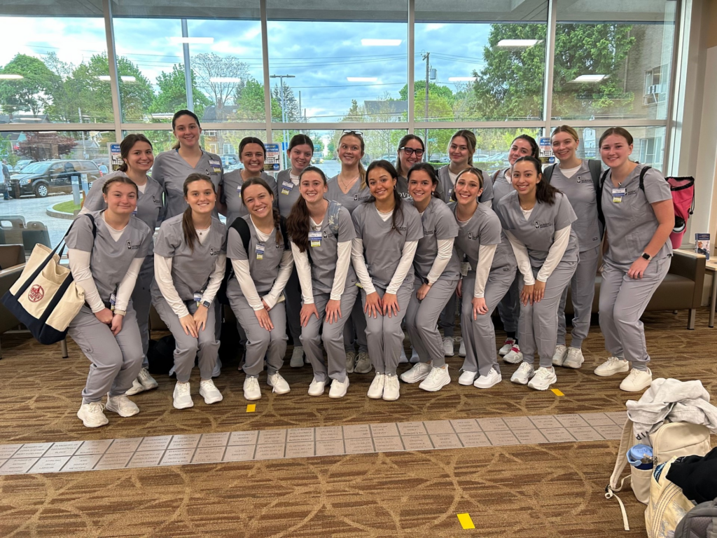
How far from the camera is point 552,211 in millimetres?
3029

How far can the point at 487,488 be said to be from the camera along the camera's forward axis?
212cm

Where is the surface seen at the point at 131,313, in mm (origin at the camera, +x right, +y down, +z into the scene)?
(-1410, 276, 2988)

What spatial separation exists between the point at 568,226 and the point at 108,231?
280 cm

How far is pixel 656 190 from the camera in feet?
9.90

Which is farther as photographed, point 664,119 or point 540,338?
point 664,119

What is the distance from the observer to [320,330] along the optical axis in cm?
323

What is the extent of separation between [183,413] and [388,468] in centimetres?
136

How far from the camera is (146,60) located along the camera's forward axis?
5266 millimetres

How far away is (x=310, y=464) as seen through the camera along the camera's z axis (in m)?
2.33

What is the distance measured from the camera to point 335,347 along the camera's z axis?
10.0 feet

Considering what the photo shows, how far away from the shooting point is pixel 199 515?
199 cm

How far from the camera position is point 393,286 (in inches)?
120

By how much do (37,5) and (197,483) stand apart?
5443 millimetres

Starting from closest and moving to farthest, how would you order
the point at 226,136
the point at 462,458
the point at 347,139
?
the point at 462,458
the point at 347,139
the point at 226,136

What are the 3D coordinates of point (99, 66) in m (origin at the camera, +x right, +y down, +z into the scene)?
(-2.80, -2.20, 5.21)

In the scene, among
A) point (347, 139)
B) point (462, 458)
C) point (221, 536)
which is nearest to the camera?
point (221, 536)

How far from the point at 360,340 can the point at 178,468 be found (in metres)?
1.49

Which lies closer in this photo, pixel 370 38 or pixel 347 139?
pixel 347 139

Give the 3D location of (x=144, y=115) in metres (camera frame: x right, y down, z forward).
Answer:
(-2.37, -1.70, 5.33)

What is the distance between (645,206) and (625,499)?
6.16 feet

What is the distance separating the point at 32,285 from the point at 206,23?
382 cm
